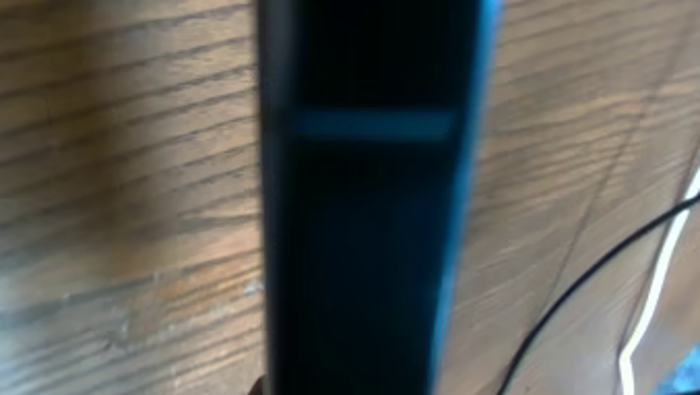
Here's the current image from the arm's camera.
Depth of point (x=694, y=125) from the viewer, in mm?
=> 462 mm
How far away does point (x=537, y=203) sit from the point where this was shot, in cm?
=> 32 cm
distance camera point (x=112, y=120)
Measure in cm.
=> 14 cm
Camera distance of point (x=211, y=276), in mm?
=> 184 mm
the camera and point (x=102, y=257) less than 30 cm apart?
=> yes
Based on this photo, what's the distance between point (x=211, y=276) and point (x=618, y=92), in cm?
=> 24 cm
